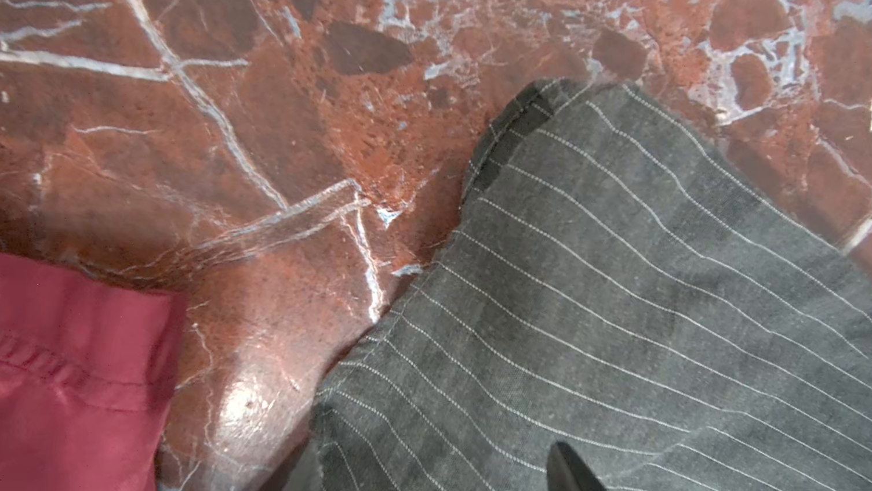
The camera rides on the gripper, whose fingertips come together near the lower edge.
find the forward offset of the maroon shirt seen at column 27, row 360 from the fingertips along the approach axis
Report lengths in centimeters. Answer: ~2 cm
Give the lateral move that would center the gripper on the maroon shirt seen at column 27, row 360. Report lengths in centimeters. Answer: 11 cm to the left
